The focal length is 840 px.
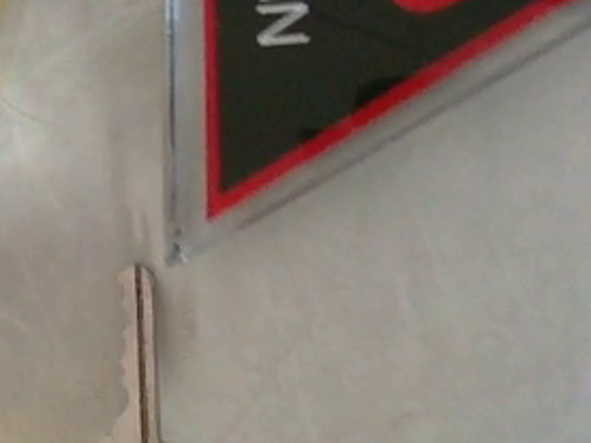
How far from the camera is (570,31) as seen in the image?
0.095 metres

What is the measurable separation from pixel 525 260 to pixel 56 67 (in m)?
0.061

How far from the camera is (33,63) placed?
4.14 inches

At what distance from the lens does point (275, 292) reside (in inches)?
4.06

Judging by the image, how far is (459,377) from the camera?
101mm

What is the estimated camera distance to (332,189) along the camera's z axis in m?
0.102

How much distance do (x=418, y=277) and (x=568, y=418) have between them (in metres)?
0.022

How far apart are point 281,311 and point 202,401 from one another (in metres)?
0.015

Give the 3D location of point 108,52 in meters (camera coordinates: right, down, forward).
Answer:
(-0.024, -0.021, 0.104)

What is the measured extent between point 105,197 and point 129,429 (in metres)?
0.030

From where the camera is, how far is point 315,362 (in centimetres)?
10.3

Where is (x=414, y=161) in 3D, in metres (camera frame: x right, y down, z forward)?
(0.013, -0.007, 0.100)

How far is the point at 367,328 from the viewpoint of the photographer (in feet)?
0.334

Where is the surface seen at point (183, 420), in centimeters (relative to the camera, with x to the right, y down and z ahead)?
(-1.4, 2.5, 10.6)

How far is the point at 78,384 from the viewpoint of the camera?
0.351 feet

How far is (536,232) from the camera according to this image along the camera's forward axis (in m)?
0.099

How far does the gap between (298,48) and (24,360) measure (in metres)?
0.054
